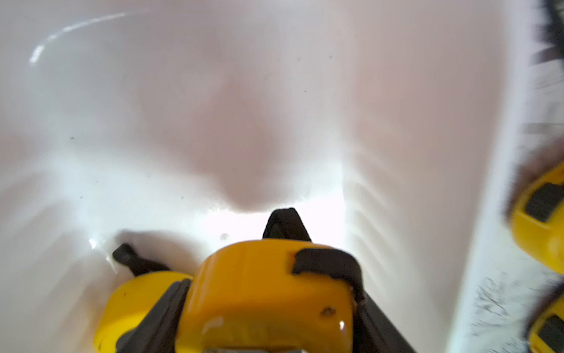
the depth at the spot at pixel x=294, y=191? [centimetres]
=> 13 centimetres.
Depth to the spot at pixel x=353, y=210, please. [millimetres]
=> 143 millimetres.
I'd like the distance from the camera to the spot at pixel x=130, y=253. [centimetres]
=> 13 centimetres.
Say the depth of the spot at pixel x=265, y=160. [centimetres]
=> 12 centimetres.
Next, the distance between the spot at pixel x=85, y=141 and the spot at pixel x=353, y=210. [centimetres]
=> 13 centimetres.
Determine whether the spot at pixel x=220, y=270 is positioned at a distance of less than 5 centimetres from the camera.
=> No.
